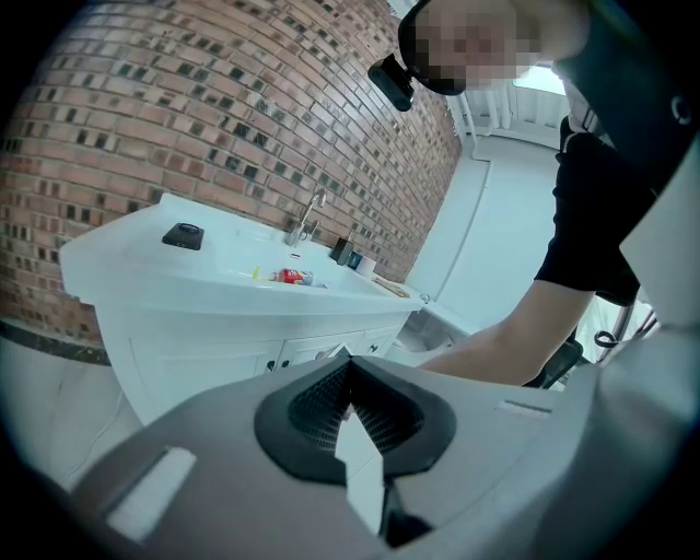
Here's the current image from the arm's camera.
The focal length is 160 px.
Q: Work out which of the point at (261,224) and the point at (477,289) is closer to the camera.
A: the point at (261,224)
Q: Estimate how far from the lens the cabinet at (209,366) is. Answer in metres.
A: 0.23 m
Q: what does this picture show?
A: it's a fisheye view of a white sink cabinet against a brick wall, with a person in dark clothes leaning in from the right.
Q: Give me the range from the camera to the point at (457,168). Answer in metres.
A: 1.49 m
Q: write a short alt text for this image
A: wide-angle view of a white sink by a brick wall with a person reaching in.
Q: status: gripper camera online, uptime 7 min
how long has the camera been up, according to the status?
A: 7 min
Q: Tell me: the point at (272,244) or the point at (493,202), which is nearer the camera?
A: the point at (272,244)
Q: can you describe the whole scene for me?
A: a white sink unit with a metal faucet stands against a red-brown brick wall, with a few small items on and around the basin. a person in a black top, wearing something dark on their head, reaches in from the right, and their face is pixelated. part of a grey device with a black opening fills the bottom of the view.
